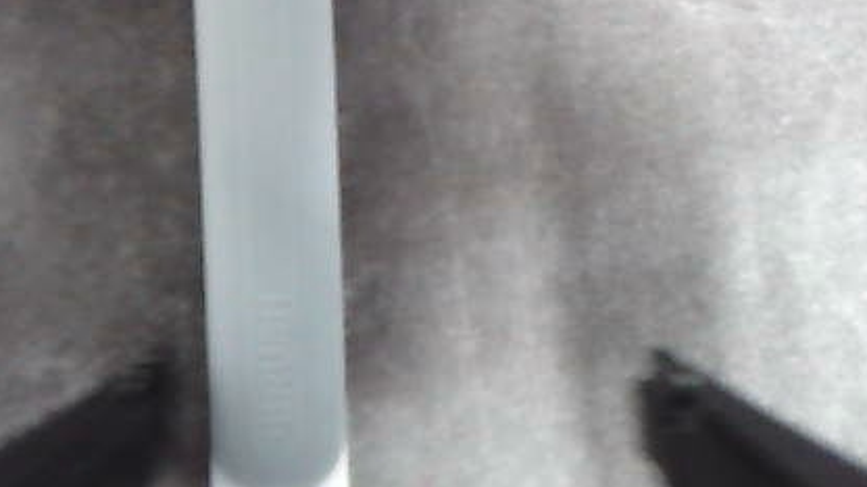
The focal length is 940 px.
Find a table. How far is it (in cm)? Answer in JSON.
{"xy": [809, 5], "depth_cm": 17.1}
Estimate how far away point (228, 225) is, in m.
0.129
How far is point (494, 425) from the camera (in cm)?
14.7
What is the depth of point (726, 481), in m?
0.107
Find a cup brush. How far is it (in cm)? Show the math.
Position in the image: (269, 109)
Opposite edges: (198, 147), (337, 142)
Apparent span = √((337 − 198)² + (147 − 142)²) = 139 px
True span ≈ 1.9 cm
Depth = focal length × true span ÷ apparent span = 940 × 1.9 ÷ 139 = 12.8 cm
